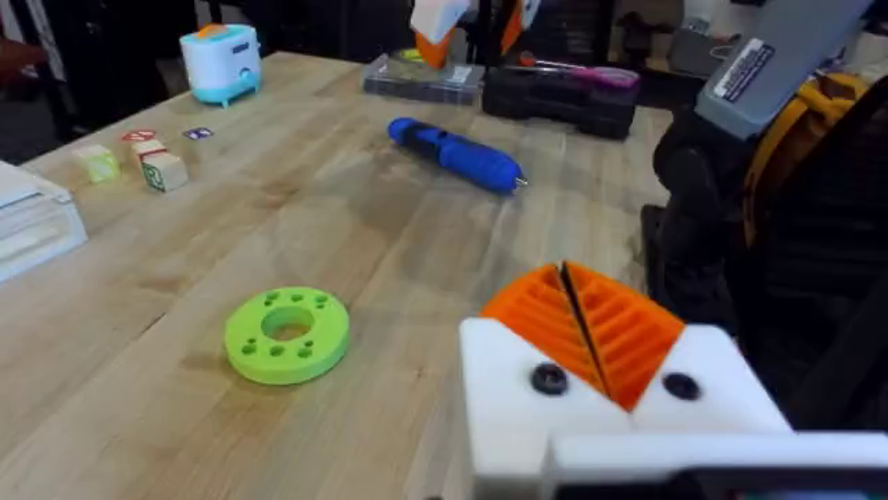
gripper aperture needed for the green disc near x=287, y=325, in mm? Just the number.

86

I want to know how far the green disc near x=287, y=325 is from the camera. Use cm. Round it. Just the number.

40

